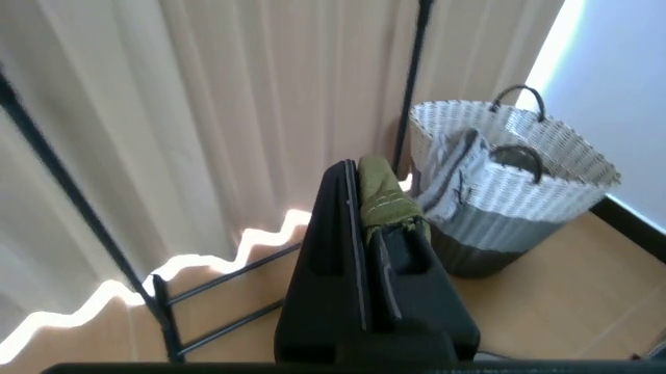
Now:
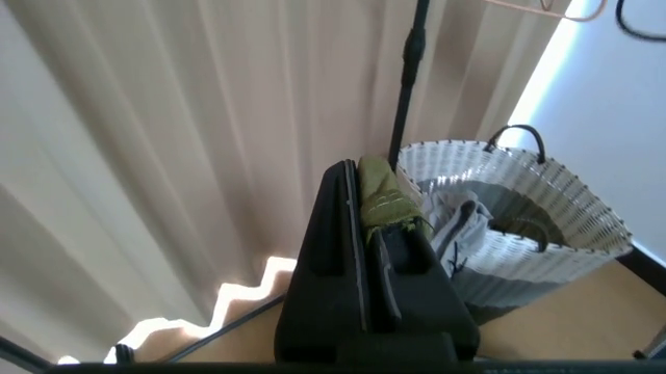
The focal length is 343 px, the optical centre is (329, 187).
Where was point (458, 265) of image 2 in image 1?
[463, 197]
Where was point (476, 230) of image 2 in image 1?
[478, 161]
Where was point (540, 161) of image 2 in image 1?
[540, 119]
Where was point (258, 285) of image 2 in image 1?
[278, 231]
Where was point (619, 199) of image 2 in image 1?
[619, 170]
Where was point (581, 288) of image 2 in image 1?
[581, 251]
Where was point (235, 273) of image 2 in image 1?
[260, 219]
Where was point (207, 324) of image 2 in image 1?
[232, 259]
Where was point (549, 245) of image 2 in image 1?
[544, 176]
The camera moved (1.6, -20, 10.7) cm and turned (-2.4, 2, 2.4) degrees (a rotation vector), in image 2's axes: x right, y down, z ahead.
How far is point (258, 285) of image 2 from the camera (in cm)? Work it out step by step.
Match in image 1: (278, 231)
Lens distortion: small
Without the rotation = (278, 231) rotated by (2.4, -2, -2.4) degrees = (268, 219)
Shift in y = 219 − 285 = -66 px
Pixels from centre = 219 − 187 = 32 px
Depth = (focal length × move down − pixels from centre × move ahead) ÷ shift = (343 × (-20) − 32 × 10.7) ÷ (-66) = (-6860 − 342.4) ÷ (-66) = -7202.4 ÷ (-66) = 109.1 cm
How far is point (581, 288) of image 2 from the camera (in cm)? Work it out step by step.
Match in image 1: (581, 251)
Lens distortion: small
Without the rotation = (581, 251) rotated by (2.4, -2, -2.4) degrees = (564, 225)
Shift in y = 225 − 288 = -63 px
Pixels from centre = 225 − 187 = 38 px
Depth = (focal length × move down − pixels from centre × move ahead) ÷ shift = (343 × (-20) − 38 × 10.7) ÷ (-63) = (-6860 − 406.6) ÷ (-63) = -7266.6 ÷ (-63) = 115.3 cm
